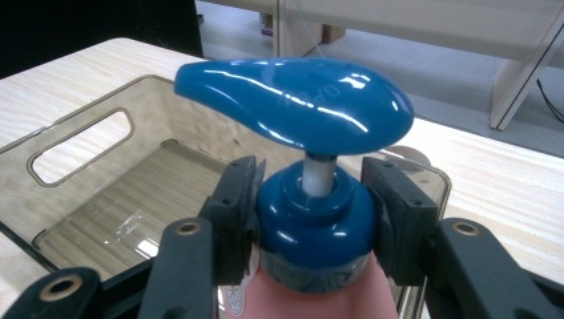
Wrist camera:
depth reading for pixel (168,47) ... 5 feet.
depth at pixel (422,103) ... 5 feet.
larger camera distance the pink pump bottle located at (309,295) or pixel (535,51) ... Pixel (535,51).
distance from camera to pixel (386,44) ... 7 feet.
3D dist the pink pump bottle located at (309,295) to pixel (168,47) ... 5 feet.
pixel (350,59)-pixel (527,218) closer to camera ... Pixel (527,218).
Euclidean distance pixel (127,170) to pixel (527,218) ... 1 foot.
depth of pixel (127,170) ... 1 foot.
